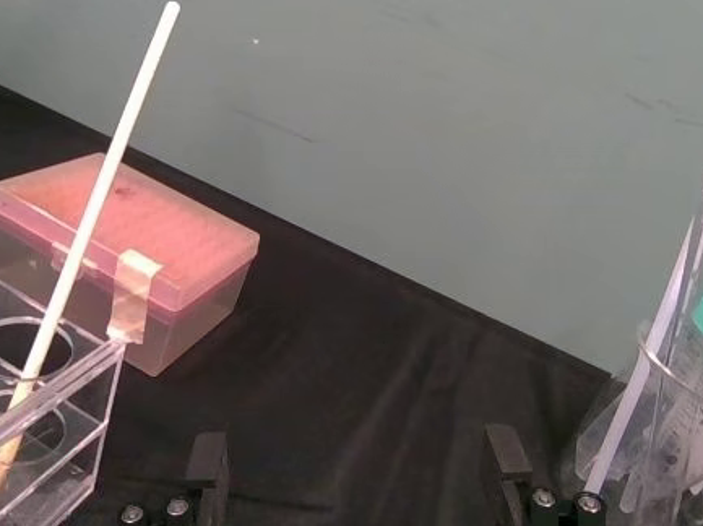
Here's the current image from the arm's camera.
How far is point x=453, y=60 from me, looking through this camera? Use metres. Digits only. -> 0.687
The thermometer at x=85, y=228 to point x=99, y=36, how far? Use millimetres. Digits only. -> 700
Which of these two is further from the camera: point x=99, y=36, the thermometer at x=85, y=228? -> point x=99, y=36
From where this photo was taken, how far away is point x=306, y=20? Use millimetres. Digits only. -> 715
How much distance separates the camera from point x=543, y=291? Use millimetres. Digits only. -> 757
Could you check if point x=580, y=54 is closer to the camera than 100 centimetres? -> yep
